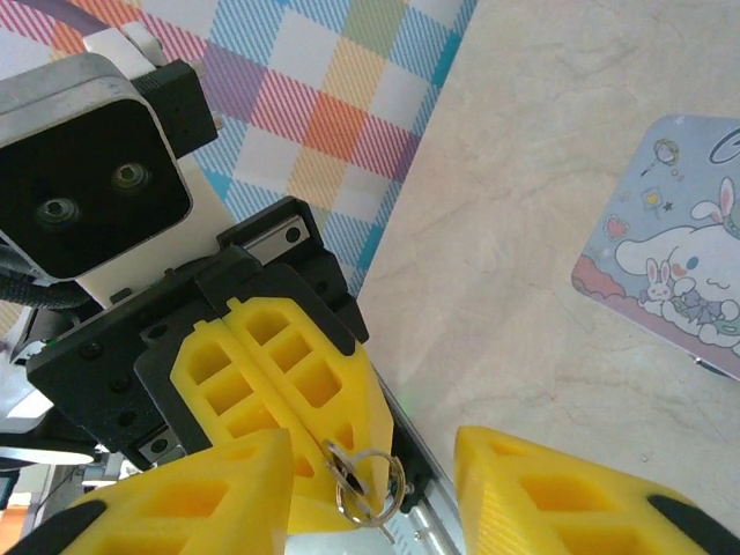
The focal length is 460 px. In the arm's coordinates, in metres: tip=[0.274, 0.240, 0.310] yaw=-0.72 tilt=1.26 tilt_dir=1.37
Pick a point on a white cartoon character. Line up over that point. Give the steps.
White cartoon character: pixel (675, 273)
Spot straight below the gripper: right of the picture
Error right in the picture ≈ -0.015 m
Error up in the picture ≈ 0.119 m
Picture right, in the arm's axes = (cos(yaw), sin(yaw)) = (cos(-0.72), sin(-0.72)) = (0.752, -0.659)
Picture up, in the arm's axes = (-sin(yaw), cos(yaw)) = (0.659, 0.752)
Move = error right × picture right + error up × picture up = -0.015 × (0.752, -0.659) + 0.119 × (0.659, 0.752) = (0.067, 0.099) m
New position = tip + move = (0.274, 0.240) + (0.067, 0.099) = (0.341, 0.339) m
Distance to move = √(0.067² + 0.099²) = 0.120 m
Lined up before moving (within 0.02 m)? 0.120 ≥ 0.02, so no
